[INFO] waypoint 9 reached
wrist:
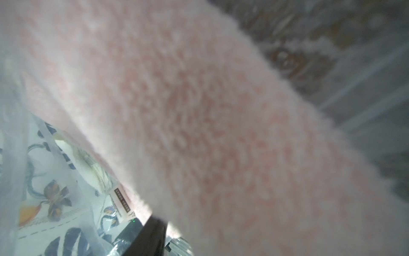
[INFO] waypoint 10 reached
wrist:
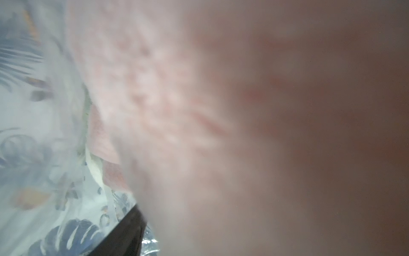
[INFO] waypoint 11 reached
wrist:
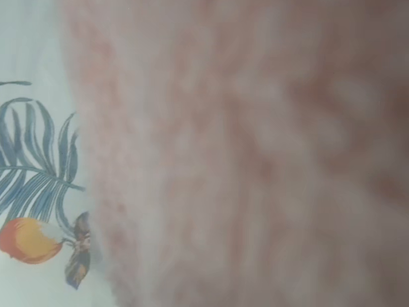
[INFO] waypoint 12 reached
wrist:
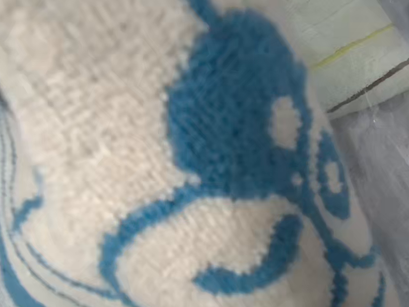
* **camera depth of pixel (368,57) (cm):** 44
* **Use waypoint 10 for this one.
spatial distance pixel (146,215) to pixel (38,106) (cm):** 68
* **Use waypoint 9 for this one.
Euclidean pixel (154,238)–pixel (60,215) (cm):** 63
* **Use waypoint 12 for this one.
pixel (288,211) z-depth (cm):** 7
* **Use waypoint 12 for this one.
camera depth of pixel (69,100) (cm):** 6
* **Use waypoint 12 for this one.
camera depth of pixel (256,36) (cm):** 6
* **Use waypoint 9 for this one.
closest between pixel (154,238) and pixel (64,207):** pixel (154,238)
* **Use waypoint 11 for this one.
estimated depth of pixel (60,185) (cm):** 50
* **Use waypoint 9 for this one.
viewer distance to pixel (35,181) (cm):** 44
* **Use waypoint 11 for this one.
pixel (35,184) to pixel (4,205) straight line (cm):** 5
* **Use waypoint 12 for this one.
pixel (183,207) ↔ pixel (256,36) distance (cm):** 3
